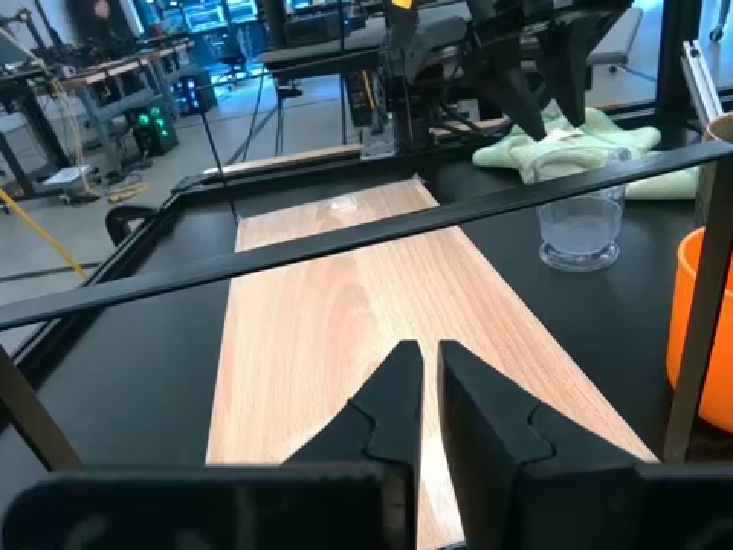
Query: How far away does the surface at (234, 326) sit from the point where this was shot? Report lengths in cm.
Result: 35.0 cm.
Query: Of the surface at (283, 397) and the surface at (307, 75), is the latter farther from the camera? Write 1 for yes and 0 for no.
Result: 1
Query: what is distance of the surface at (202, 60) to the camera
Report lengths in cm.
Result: 420.4 cm.
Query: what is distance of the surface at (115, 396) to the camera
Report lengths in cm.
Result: 36.8 cm.
